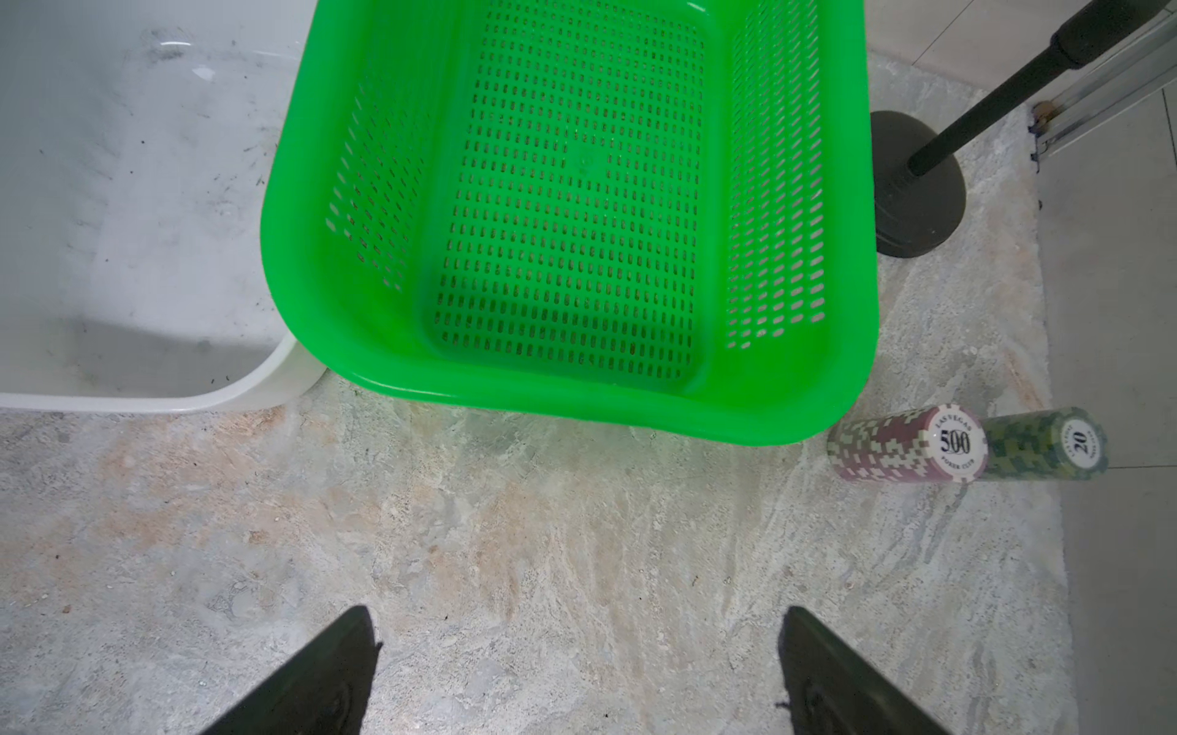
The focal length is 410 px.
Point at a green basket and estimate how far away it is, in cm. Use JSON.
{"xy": [570, 212], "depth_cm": 28.3}
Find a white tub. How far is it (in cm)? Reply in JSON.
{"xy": [144, 93], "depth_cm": 25.2}
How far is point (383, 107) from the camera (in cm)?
20.8
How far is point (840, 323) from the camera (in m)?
0.195
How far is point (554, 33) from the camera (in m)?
0.309
